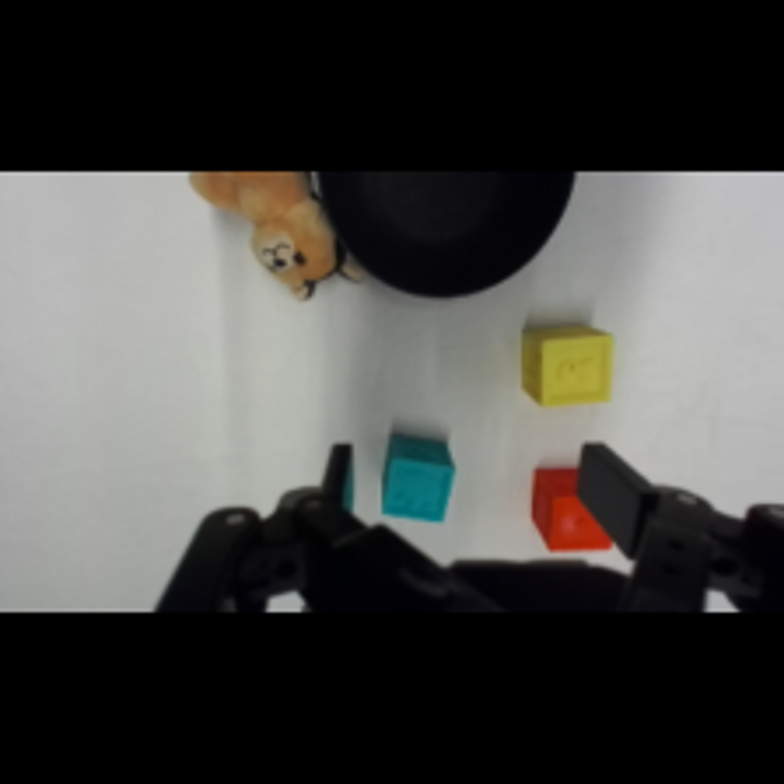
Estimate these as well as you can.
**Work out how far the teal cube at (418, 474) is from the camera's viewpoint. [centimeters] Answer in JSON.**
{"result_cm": 36.9}

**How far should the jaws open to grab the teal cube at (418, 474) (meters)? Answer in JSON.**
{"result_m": 0.055}

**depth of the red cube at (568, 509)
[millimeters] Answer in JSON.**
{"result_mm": 373}

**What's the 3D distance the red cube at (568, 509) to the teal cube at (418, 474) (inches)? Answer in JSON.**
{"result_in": 5.4}

